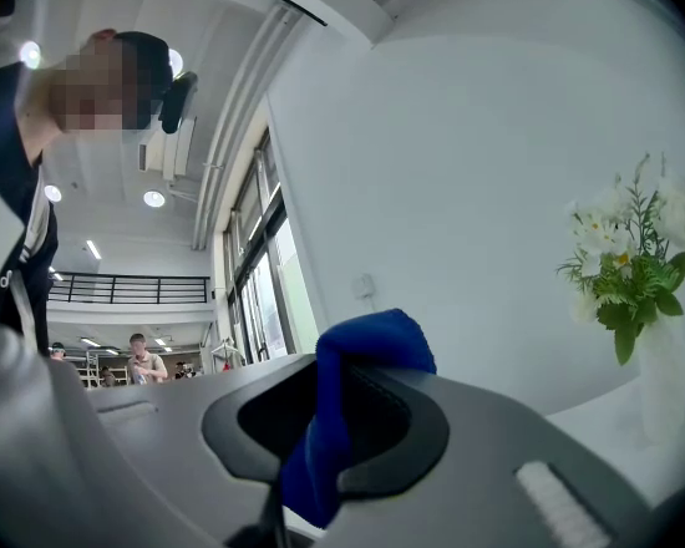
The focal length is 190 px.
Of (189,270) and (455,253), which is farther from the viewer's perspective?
(189,270)

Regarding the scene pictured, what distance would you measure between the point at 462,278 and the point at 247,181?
409.7 centimetres

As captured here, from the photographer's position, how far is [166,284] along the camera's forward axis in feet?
12.368

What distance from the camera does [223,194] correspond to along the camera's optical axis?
3.403 metres

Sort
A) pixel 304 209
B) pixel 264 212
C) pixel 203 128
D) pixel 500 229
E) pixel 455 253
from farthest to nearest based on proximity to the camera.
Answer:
pixel 203 128 → pixel 264 212 → pixel 304 209 → pixel 455 253 → pixel 500 229

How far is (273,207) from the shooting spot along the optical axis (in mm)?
1912

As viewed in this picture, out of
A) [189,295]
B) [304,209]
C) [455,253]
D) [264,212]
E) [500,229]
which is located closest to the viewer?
[500,229]

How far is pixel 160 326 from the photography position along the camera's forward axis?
11.719 feet

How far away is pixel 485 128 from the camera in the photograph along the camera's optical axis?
404 millimetres

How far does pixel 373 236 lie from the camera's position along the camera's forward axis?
73.8 cm

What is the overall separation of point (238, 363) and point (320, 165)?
3198 mm

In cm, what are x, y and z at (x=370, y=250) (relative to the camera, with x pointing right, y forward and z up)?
(11.3, 74.7, 9.2)

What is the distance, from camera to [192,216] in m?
4.202

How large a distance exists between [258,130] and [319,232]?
2.952m

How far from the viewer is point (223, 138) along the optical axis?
2543 millimetres

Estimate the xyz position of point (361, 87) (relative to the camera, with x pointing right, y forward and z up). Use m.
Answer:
(0.116, 0.726, 0.965)

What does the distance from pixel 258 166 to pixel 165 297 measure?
4.085m

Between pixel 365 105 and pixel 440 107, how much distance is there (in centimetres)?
40.7

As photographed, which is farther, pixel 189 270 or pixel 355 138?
pixel 189 270

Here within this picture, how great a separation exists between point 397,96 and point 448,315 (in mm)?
878

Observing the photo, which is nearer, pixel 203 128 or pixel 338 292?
pixel 338 292

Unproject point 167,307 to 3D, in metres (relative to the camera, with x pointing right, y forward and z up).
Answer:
(-4.221, 3.516, -0.870)

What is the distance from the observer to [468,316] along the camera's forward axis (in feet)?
1.613
